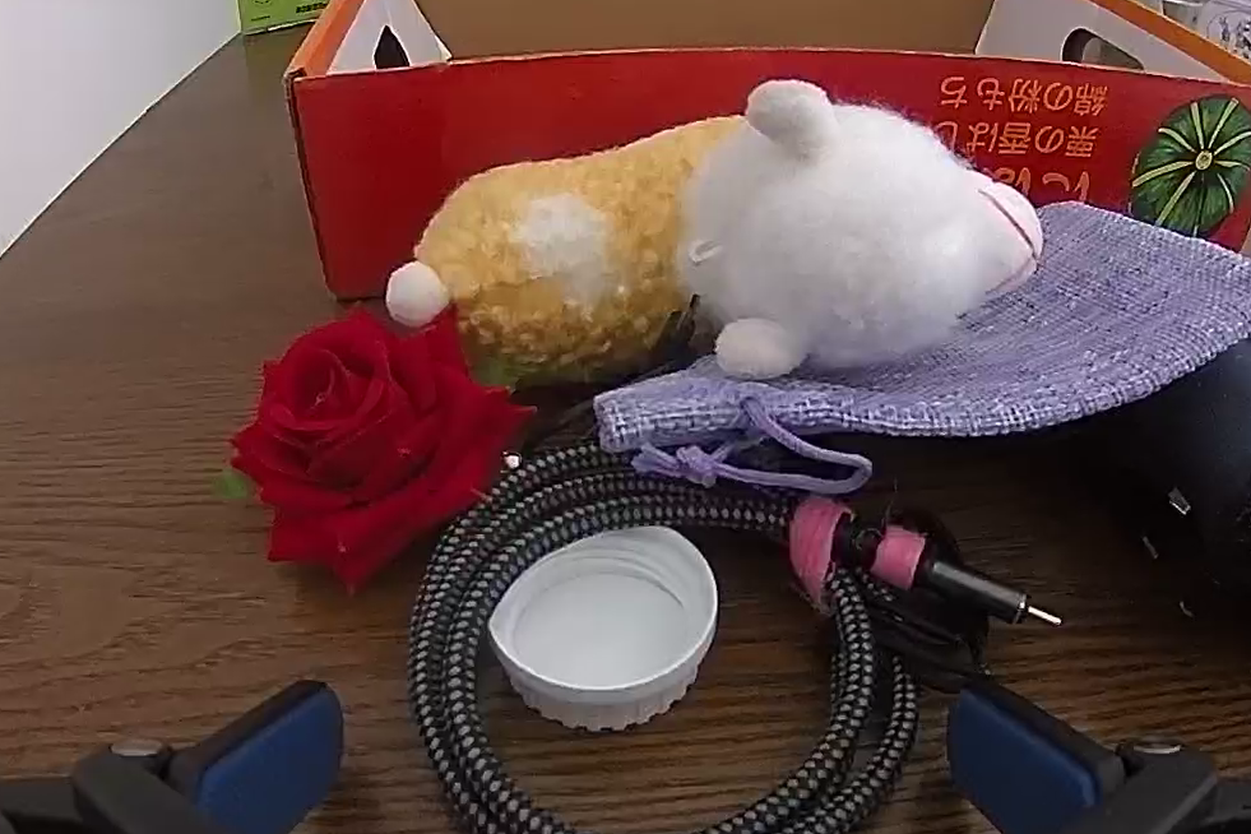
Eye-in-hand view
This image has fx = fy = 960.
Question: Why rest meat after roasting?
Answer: To help it keep its juices

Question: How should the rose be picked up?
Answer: Gently, without crushing the petals

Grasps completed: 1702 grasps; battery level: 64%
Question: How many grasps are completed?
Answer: 1702 grasps

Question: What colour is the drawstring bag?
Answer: Light purple

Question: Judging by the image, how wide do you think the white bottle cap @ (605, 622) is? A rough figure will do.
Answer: 4cm

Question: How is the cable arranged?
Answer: It is coiled into a loop.

